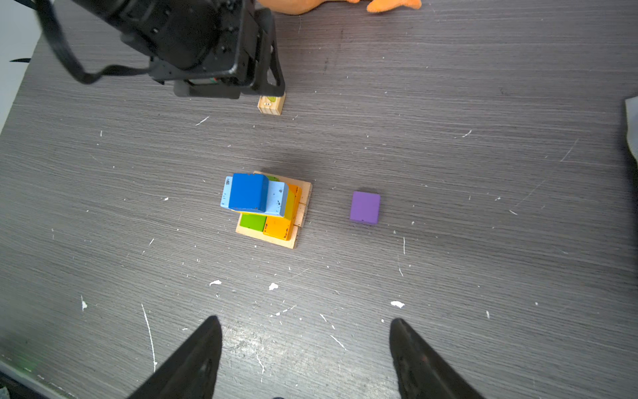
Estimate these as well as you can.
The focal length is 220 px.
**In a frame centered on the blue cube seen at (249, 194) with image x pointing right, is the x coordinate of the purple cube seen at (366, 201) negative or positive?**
Positive.

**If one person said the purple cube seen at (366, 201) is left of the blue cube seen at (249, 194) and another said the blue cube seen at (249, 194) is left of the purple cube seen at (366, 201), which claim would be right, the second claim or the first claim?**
The second claim.

